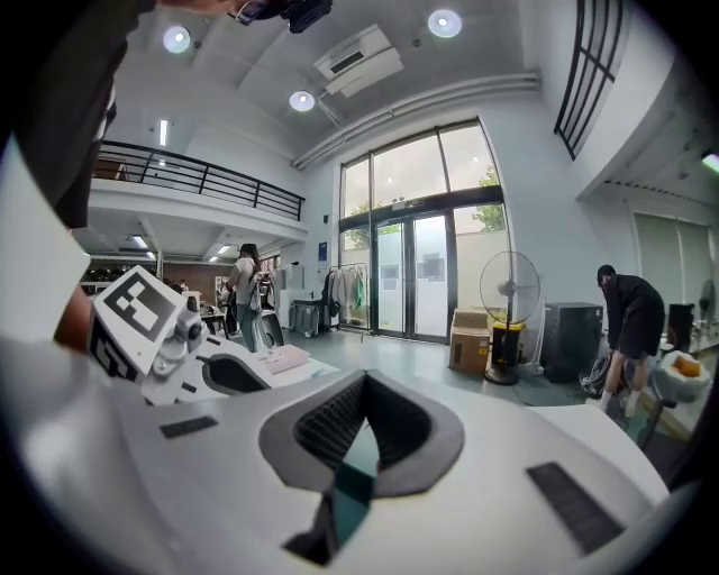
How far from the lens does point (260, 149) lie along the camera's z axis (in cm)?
339.2

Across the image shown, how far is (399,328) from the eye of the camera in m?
3.368

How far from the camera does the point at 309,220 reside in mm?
4471

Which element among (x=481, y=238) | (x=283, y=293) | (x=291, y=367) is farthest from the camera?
(x=283, y=293)

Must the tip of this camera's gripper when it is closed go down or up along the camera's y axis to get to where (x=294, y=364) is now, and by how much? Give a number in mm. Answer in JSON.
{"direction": "down", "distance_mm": 281}

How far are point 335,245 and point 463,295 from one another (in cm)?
305.2

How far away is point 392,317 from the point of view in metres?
3.447

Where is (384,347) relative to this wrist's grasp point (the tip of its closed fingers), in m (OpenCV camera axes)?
(0.352, 1.066, 2.804)

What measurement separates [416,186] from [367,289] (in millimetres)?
2392

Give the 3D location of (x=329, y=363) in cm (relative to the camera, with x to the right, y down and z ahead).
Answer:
(-51.9, 114.6, 232.1)

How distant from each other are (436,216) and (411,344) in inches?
96.54

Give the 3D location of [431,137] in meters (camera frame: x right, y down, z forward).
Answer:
(1.465, -3.249, 2.912)

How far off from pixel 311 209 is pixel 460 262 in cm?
397.2

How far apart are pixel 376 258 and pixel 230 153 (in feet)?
14.509

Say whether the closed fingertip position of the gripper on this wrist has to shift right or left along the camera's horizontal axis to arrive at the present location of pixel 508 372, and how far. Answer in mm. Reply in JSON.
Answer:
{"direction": "right", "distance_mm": 1810}

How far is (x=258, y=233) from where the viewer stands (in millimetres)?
3688

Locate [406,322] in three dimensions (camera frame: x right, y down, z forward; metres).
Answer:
(0.805, 0.755, 3.269)

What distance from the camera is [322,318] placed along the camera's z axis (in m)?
3.881

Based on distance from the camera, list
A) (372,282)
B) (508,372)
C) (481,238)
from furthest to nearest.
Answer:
(372,282) → (481,238) → (508,372)

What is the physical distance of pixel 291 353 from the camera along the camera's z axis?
0.690 m

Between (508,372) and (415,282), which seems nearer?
(508,372)

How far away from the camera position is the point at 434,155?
2.919 meters

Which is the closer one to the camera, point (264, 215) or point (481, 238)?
point (481, 238)

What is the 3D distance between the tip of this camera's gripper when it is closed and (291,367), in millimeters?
675

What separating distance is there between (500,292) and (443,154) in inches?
117.29

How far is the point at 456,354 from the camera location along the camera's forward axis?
6.547ft
